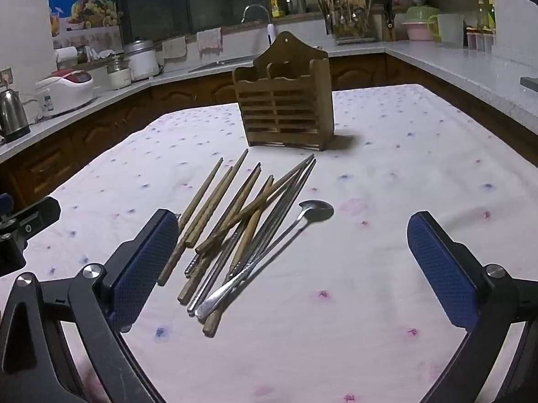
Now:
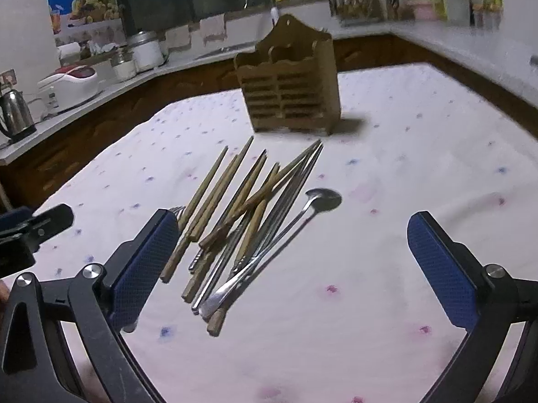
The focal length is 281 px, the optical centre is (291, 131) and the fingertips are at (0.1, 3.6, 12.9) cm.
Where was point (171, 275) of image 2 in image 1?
[167, 279]
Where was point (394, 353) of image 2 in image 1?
[385, 354]
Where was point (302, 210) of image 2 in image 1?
[295, 221]
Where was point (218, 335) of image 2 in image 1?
[213, 336]
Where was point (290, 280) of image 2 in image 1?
[284, 285]
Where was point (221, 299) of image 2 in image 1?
[217, 302]
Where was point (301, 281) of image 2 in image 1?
[295, 286]
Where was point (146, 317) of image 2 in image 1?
[144, 317]
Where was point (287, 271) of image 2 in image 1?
[281, 277]
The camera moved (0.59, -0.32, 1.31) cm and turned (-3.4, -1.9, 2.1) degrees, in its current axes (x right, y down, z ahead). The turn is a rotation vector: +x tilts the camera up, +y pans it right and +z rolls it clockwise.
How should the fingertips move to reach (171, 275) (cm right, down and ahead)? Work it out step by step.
Same point in image 1: (167, 279)
Lens distortion: noticeable, but triangulation still works here
Corrected for the turn = (167, 279) rotated by (3.4, 1.9, -2.1) degrees = (186, 261)
Disparity in x = 186 - 171 = 15 px
Pixels from centre = 186 - 291 = -105 px
Depth = (focal length × move right - pixels from centre × move ahead) / disparity = (281 × 0.59 - (-105) × 1.31) / 15 = (165.79 - (-137.55)) / 15 = 303.34 / 15 = 20.2 cm
Right of the camera ≈ -10.2 cm
Down from the camera ≈ 12.3 cm
From the fingertips = (right, down, depth) - fingertips = (-10.2, 12.3, 20.2) - (0.1, 3.6, 12.9) = (-10.3, 8.7, 7.3) cm
Is that point where the fingertips would close? no
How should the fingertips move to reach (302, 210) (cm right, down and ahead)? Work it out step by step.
Same point in image 1: (295, 221)
Lens distortion: small
Corrected for the turn = (295, 221) rotated by (3.4, 1.9, -2.1) degrees = (307, 203)
Disparity in y = 203 - 210 = -7 px, too small to triangulate
Depth by eye ≈ 26.7 cm
Right of the camera ≈ 1.1 cm
Down from the camera ≈ 7.8 cm
From the fingertips = (right, down, depth) - fingertips = (1.1, 7.8, 26.7) - (0.1, 3.6, 12.9) = (1.0, 4.2, 13.8) cm
Is that point where the fingertips would close? no
